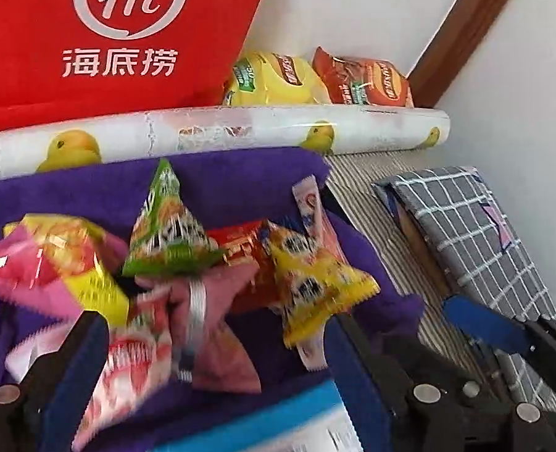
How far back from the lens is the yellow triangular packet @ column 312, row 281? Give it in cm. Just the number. 24.4
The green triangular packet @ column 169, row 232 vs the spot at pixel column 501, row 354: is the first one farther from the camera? no
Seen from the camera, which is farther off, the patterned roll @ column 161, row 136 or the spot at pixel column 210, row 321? patterned roll @ column 161, row 136
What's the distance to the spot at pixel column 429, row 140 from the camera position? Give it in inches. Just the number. 21.1
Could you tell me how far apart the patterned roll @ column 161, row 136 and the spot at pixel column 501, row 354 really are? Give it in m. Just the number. 0.388
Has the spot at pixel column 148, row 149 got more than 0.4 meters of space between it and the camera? no
